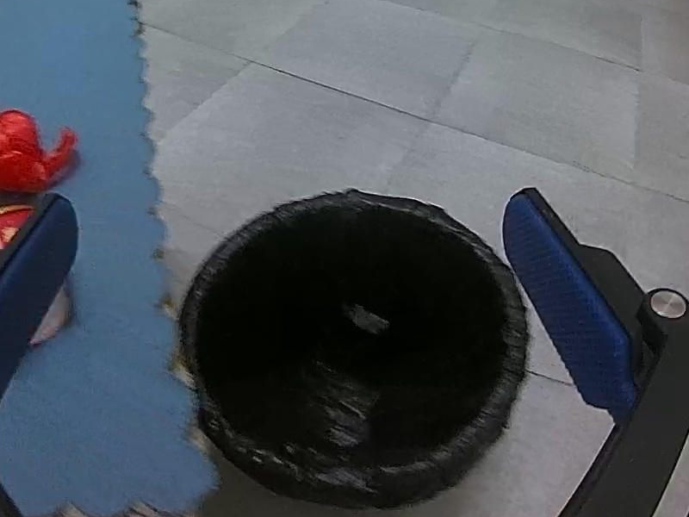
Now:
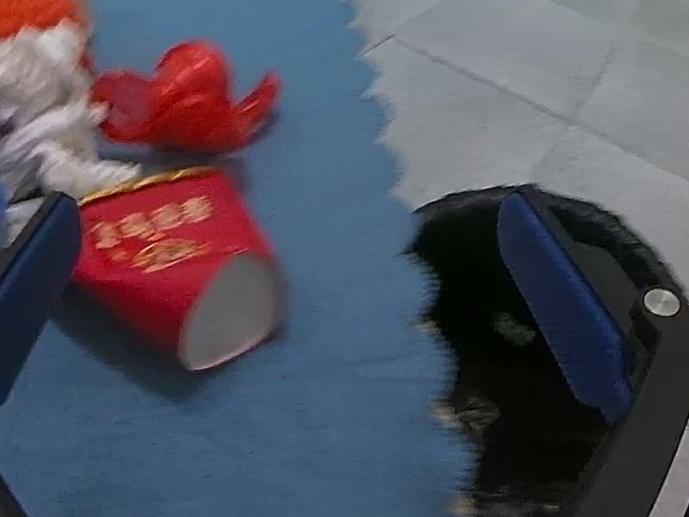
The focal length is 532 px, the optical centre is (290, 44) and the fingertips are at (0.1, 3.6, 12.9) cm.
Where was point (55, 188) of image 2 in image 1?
out of view
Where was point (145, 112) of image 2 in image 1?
out of view
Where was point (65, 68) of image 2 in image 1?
out of view
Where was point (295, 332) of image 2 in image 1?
[84, 317]
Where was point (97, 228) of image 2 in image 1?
out of view
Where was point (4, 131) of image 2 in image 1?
out of view
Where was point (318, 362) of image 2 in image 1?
[98, 337]
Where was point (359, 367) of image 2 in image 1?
[124, 339]
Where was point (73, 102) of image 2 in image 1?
out of view
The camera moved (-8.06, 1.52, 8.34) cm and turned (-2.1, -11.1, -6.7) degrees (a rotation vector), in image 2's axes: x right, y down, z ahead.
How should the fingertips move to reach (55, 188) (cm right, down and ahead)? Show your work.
Same point in image 1: out of view, so can't triangulate
Estimated depth ≈ 21.5 cm
Right of the camera ≈ -10.5 cm
Down from the camera ≈ 6.4 cm
Offset = (right, down, depth) - fingertips = (-10.5, 6.4, 21.5) - (0.1, 3.6, 12.9) = (-10.6, 2.8, 8.6) cm
Between the fingers? no
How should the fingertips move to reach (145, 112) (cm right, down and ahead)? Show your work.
Same point in image 1: out of view, so can't triangulate
Estimated depth ≈ 25.9 cm
Right of the camera ≈ -7.3 cm
Down from the camera ≈ 3.4 cm
Offset = (right, down, depth) - fingertips = (-7.3, 3.4, 25.9) - (0.1, 3.6, 12.9) = (-7.4, -0.2, 13.0) cm
Between the fingers? no
